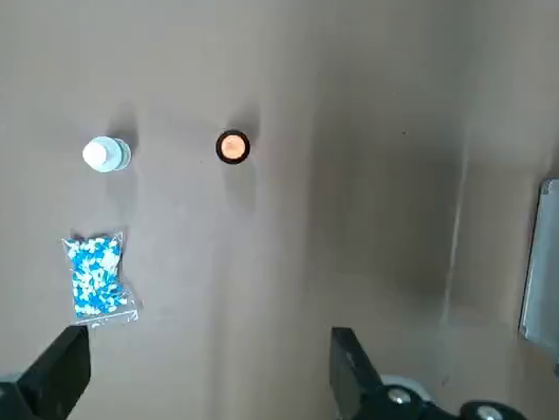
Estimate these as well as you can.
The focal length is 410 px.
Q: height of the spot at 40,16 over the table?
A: 0.0 centimetres
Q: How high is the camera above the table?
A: 60.0 centimetres
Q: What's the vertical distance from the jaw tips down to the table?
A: 45.0 centimetres
